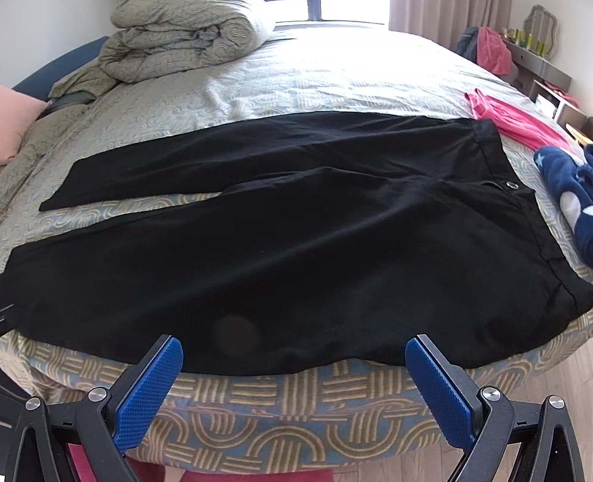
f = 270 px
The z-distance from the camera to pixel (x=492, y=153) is 31 centimeters.
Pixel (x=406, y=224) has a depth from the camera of 24 centimeters.
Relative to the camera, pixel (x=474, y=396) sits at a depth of 6 centimeters.
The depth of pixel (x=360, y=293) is 21 centimeters.
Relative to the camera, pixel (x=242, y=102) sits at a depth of 52 centimeters.
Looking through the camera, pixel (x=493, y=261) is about 21 centimeters away.
